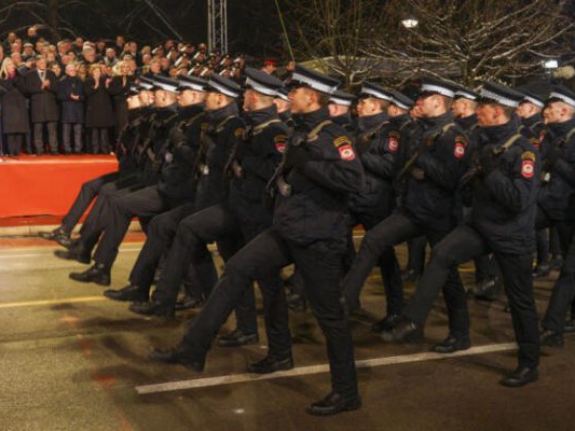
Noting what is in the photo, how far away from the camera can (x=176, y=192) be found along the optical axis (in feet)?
25.8

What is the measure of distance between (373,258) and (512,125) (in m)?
1.69

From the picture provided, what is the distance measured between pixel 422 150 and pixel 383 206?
48.7 inches

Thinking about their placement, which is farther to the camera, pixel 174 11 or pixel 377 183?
pixel 174 11

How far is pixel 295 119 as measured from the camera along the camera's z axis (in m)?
5.65

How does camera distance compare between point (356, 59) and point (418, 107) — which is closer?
point (418, 107)

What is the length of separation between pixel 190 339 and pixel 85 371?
107 cm

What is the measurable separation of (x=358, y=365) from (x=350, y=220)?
84.2 inches

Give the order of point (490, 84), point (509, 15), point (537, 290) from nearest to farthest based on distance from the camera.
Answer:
point (490, 84) → point (537, 290) → point (509, 15)

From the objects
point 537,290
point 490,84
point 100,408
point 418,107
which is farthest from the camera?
point 537,290

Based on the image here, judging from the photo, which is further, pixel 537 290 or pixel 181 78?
pixel 537 290

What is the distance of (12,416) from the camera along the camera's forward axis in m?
5.28

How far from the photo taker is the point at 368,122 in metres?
8.40

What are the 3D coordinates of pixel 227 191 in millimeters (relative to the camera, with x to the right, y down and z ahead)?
(-488, -196, 7008)

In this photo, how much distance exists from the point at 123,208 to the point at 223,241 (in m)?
1.74

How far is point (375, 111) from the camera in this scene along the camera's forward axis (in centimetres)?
844

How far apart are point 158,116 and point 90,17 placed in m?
23.0

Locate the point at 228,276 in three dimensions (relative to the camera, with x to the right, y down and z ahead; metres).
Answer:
(-0.39, 0.40, 5.63)

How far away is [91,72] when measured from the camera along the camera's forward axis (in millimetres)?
17799

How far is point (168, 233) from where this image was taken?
7.55m

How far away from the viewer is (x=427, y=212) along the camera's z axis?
7178mm

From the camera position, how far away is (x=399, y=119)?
26.8 ft

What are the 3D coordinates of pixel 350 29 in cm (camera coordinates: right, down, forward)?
(142, -423, 1985)
